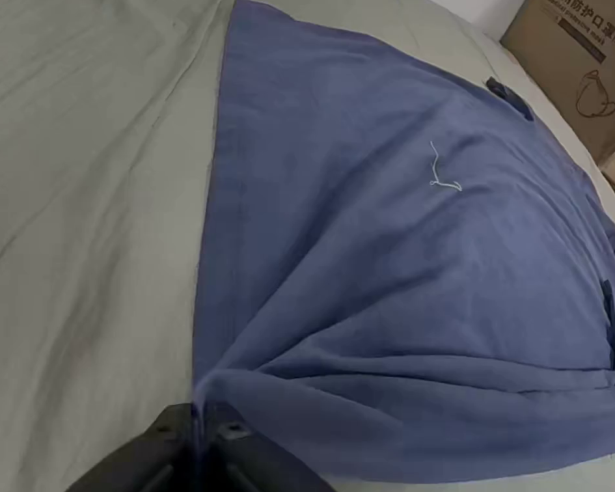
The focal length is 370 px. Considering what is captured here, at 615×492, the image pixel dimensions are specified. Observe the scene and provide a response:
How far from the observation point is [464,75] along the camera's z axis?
535 millimetres

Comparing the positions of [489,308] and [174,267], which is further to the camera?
[489,308]

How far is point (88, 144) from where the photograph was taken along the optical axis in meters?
0.182

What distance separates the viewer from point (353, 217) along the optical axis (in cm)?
22.2

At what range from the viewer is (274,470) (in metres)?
0.071

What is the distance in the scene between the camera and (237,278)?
17.5 cm

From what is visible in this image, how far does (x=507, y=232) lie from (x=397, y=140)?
12.0 cm

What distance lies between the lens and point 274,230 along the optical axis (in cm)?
20.0

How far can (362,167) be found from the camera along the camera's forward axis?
26.0cm

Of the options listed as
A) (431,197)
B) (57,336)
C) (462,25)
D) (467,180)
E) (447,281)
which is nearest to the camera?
(57,336)

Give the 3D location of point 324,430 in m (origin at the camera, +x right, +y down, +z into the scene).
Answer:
(0.011, 0.077, 0.145)

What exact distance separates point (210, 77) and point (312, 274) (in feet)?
0.582

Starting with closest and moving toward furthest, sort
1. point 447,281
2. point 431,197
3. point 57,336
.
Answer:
1. point 57,336
2. point 447,281
3. point 431,197

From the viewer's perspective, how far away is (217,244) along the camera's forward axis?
18.1 centimetres

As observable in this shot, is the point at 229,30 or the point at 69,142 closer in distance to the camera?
the point at 69,142

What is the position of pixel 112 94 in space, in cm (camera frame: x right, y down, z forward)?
(-12.5, -10.6, 21.3)

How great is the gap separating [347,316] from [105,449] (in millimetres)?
125

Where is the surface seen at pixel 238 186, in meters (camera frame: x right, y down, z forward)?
(-0.039, -0.034, 0.208)

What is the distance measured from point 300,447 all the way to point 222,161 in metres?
0.161

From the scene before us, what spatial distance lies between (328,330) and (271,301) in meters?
0.030

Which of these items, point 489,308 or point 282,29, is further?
point 282,29

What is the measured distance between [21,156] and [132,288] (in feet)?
0.353

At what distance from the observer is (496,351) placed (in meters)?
0.217
